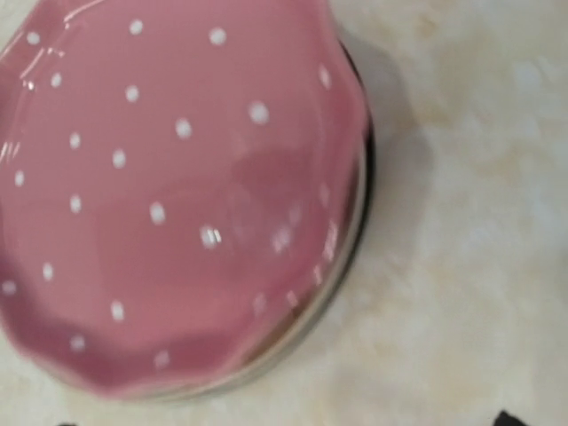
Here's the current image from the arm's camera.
point x=370, y=119 distance to camera (m)	0.211
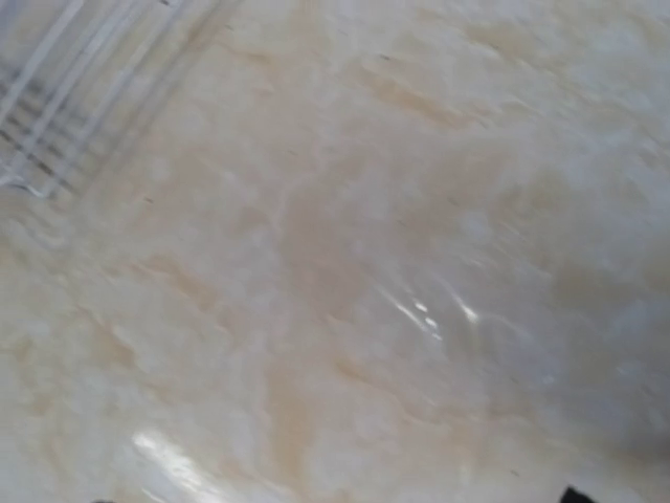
point x=497, y=390 distance to camera (m)	0.211
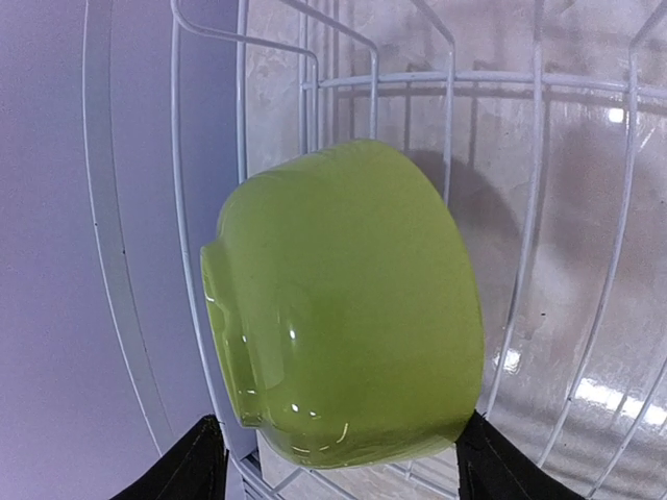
point x=363, y=250 distance to camera (m)	0.085
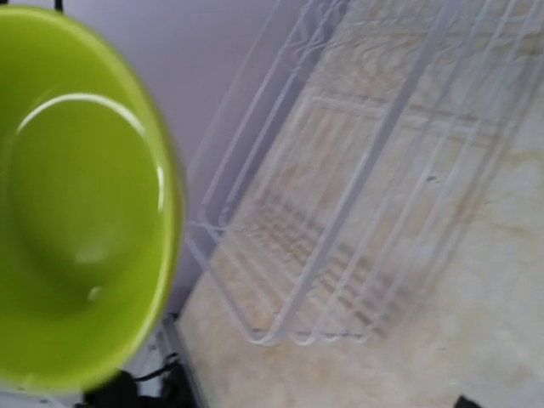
point x=258, y=245 distance to camera (m)	0.561
